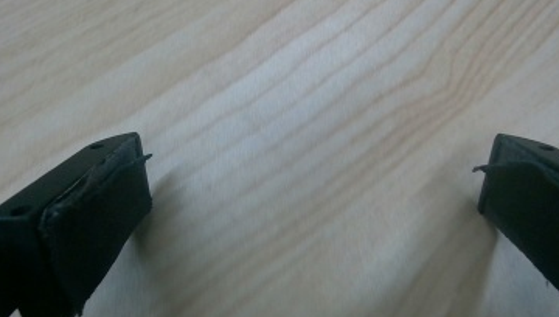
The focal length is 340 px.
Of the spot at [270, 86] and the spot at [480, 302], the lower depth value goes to the spot at [480, 302].
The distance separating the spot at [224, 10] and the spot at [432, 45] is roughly 8 cm.
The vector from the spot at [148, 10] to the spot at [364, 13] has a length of 8 cm.
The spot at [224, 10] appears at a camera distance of 13 cm.
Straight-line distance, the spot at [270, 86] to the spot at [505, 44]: 9 cm.
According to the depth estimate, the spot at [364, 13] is 13 cm from the camera.
